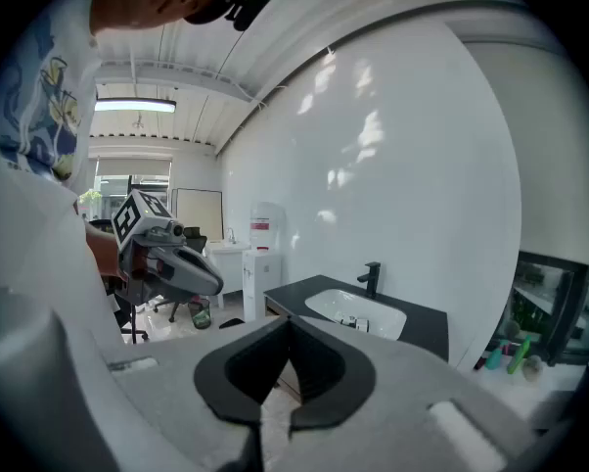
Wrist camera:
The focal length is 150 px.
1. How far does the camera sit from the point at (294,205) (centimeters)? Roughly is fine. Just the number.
125
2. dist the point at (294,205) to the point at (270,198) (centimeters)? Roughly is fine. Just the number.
40
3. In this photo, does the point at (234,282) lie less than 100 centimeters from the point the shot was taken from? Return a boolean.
False
